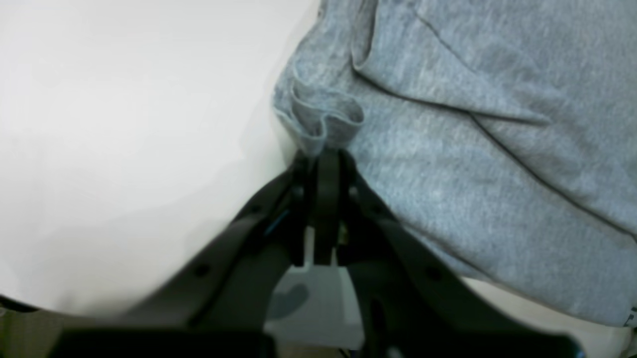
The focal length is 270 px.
range to pixel (x=605, y=138) (cm)	22
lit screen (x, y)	not in this picture
grey cloth pixel	(x=473, y=149)
